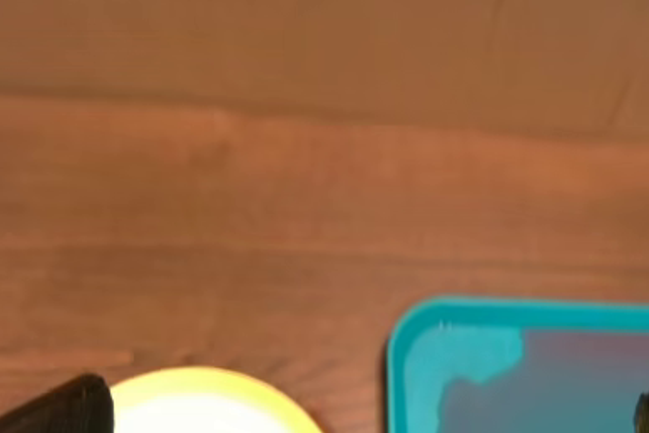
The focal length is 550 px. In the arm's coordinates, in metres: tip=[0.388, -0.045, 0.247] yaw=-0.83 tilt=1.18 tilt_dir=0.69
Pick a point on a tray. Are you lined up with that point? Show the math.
Tray: at (395, 398)
Where the gripper would land if it went straight down: below the image
Gap right in the image: about 0.041 m
Gap up in the image: about 0.102 m
Image right, in the arm's axes = (cos(yaw), sin(yaw)) = (cos(-0.83), sin(-0.83)) = (0.675, -0.738)
Image up, in the arm's axes = (-sin(yaw), cos(yaw)) = (0.738, 0.675)
Move = gap right * image right + gap up * image up = 0.041 * (0.675, -0.738) + 0.102 * (0.738, 0.675) = (0.103, 0.039) m
Goal = tip + move = (0.388, -0.045) + (0.103, 0.039) = (0.491, -0.006) m
Length of the move = sqrt(0.103^2 + 0.039^2) = 0.110 m
Lined up (within 0.02 m)? 0.110 >= 0.02, so no
